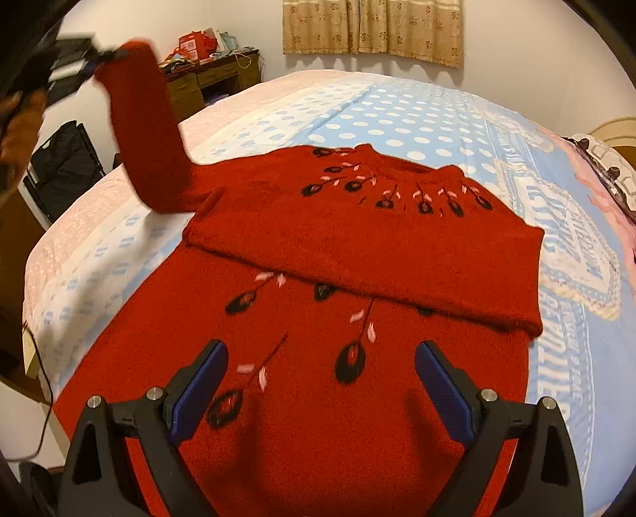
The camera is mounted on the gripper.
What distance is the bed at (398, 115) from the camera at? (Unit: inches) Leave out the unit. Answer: 18.5
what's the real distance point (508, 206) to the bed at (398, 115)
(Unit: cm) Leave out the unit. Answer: 35.4
